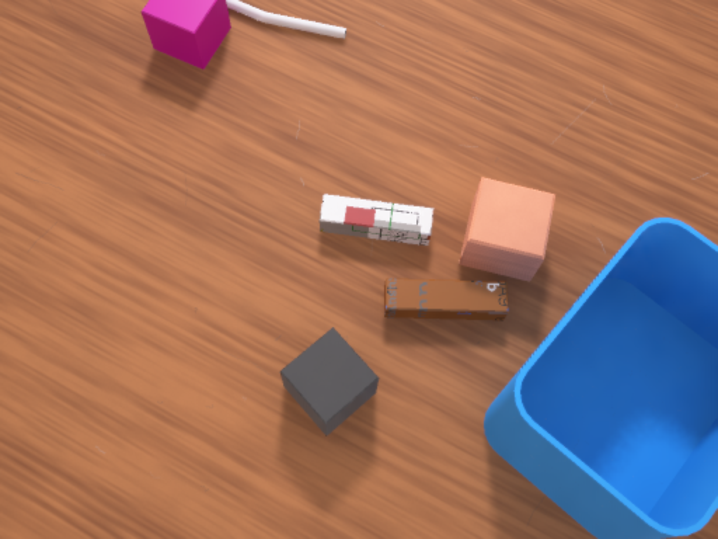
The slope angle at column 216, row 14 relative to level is 89 deg.
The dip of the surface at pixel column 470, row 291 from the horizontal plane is 0 deg.
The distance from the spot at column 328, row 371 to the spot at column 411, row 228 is 0.10 m.
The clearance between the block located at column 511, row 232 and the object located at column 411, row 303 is 0.01 m.
